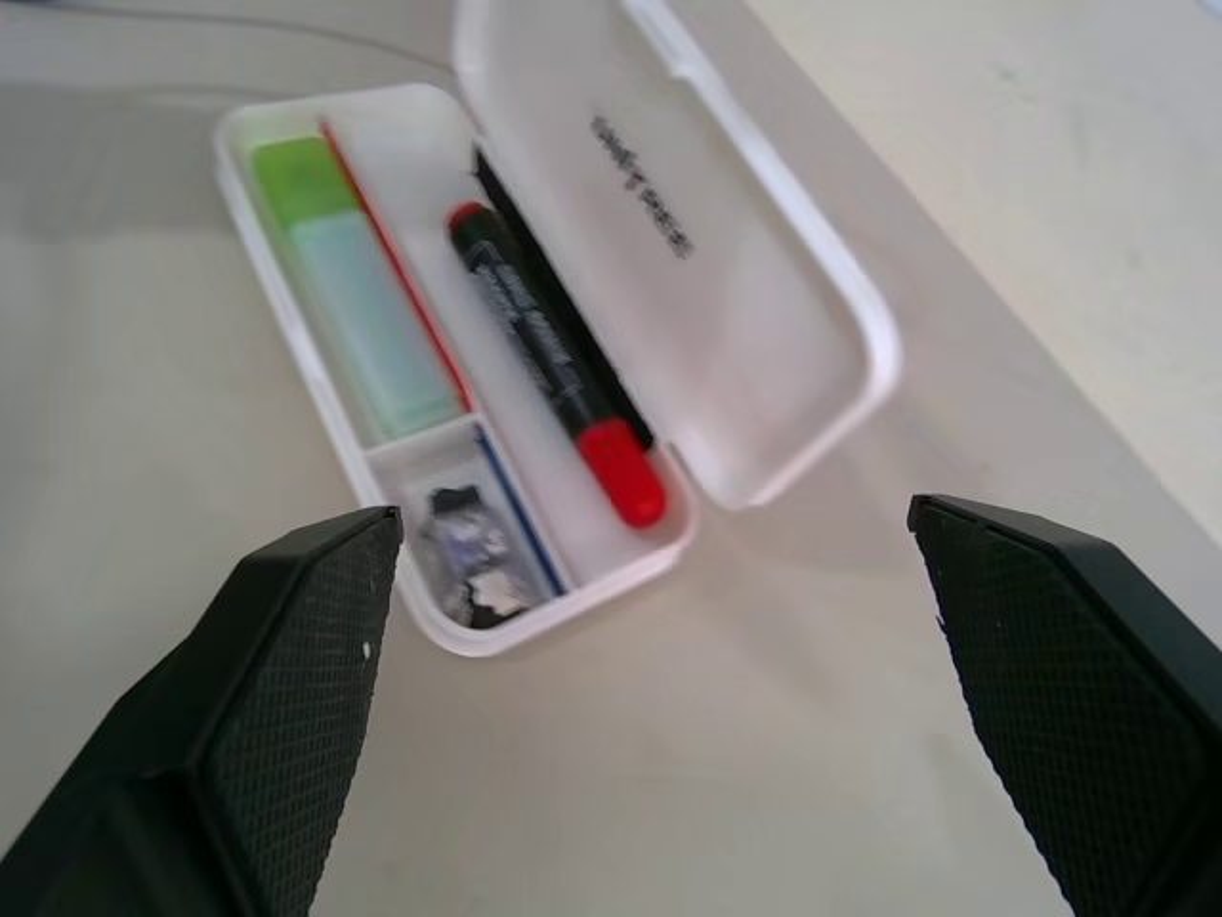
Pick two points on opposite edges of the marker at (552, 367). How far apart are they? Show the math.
Actual size ~ 1.6 cm
Opposite edges: (533, 380), (573, 354)
Size in pixels = sqrt((573 - 533)**2 + (380 - 354)**2) = 48 px
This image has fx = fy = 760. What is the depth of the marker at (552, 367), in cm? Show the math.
Distance = focal length * actual size / size in pixels = 760 * 1.6 / 48 = 25.3 cm
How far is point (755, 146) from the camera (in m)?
0.181
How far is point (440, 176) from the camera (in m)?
0.294
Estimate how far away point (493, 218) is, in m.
0.272
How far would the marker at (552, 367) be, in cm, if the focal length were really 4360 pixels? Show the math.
Distance = focal length * actual size / size in pixels = 4360 * 1.6 / 48 = 145.3 cm
